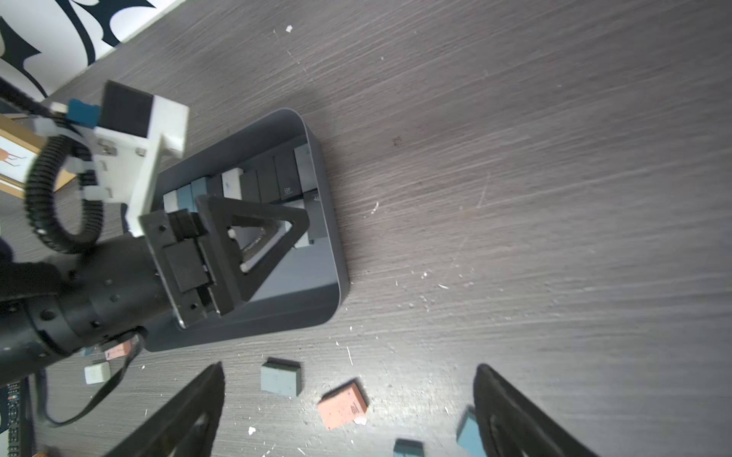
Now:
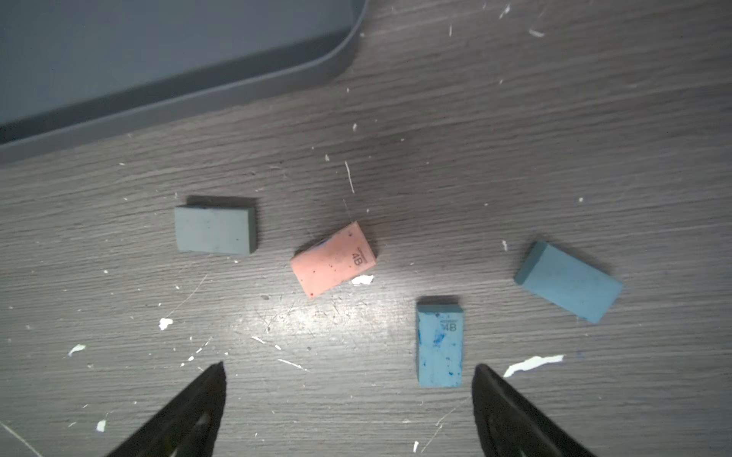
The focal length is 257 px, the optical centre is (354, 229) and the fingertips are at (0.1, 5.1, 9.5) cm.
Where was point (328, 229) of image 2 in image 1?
[338, 385]
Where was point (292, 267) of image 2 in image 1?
[318, 409]
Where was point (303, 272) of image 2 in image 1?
[323, 413]
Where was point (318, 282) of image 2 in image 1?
[332, 421]
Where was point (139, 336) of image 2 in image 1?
[237, 436]
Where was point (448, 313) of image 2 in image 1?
[411, 455]
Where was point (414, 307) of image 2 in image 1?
[393, 445]
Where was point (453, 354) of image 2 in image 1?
out of view
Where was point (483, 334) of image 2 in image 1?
out of view
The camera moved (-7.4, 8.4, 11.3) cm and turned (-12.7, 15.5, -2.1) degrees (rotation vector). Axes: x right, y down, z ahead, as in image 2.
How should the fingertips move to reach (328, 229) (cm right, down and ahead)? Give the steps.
Match in image 1: (338, 385)
Lens distortion: small, but non-square pixels can throw off triangulation
Estimated depth ≈ 15.0 cm
Right of the camera = (x - centre x) * depth / focal length = (328 - 354) * 15.0 / 257 = -1.5 cm
Down from the camera = (y - centre y) * depth / focal length = (229 - 229) * 15.0 / 257 = 0.0 cm
From the fingertips = (right, down, depth) - fingertips = (-1.5, 0.0, 15.0) - (0.1, 5.1, 9.5) = (-1.6, -5.1, 5.5) cm
Would the fingertips close on that exact spot? no
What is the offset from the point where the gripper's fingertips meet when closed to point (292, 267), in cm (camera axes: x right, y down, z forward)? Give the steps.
Match in image 1: (318, 409)
Lens distortion: small, but non-square pixels can throw off triangulation
Estimated depth ≈ 14.6 cm
Right of the camera ≈ -3.5 cm
Down from the camera ≈ 2.0 cm
From the fingertips = (right, down, depth) - fingertips = (-3.5, 2.0, 14.6) - (0.1, 5.1, 9.5) = (-3.6, -3.1, 5.1) cm
Would the fingertips close on that exact spot? no
